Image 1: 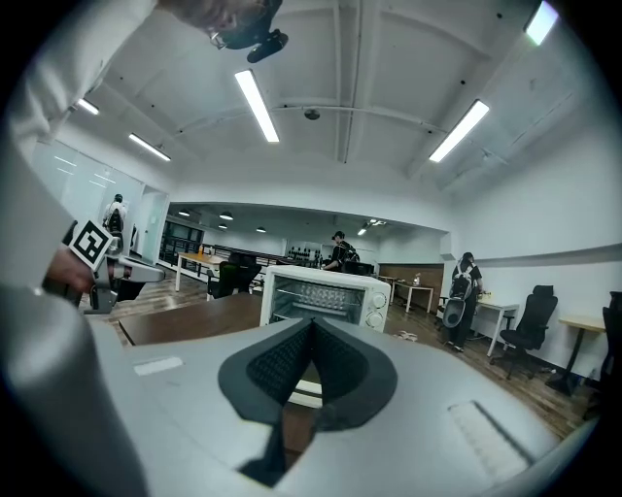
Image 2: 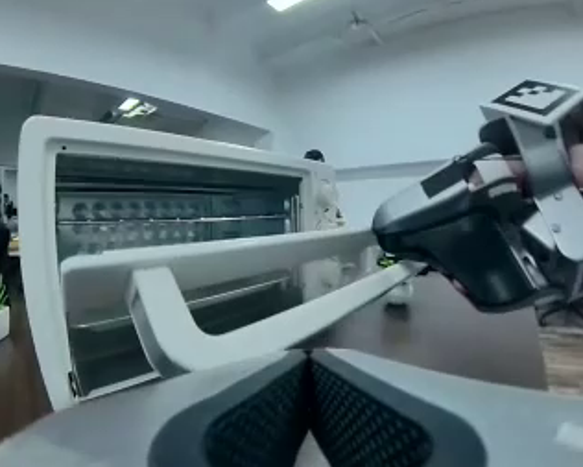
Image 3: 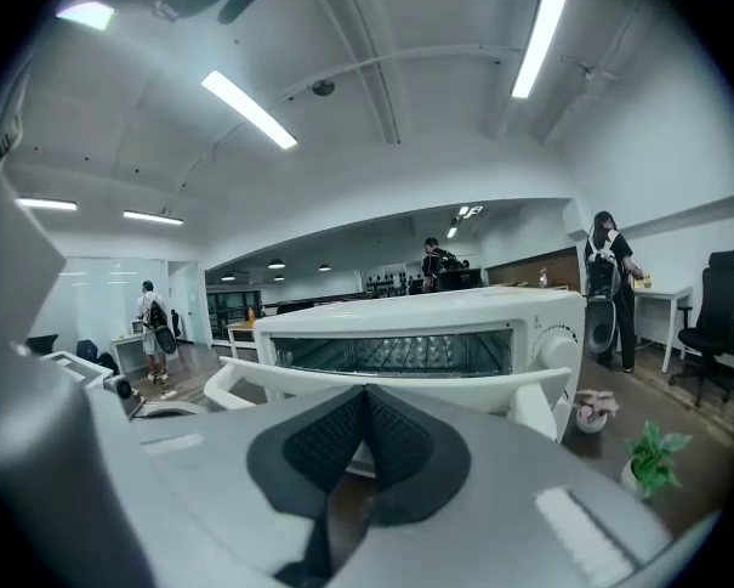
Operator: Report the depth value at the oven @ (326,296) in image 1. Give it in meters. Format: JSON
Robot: {"estimate_m": 0.70}
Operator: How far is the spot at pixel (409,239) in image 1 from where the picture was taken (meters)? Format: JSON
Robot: {"estimate_m": 4.13}
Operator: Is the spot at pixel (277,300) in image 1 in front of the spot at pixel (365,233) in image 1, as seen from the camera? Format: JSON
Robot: {"estimate": true}
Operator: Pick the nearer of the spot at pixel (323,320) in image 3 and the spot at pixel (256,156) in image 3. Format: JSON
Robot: {"estimate": "spot at pixel (323,320) in image 3"}
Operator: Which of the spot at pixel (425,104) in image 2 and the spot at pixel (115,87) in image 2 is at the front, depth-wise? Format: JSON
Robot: {"estimate": "spot at pixel (115,87) in image 2"}
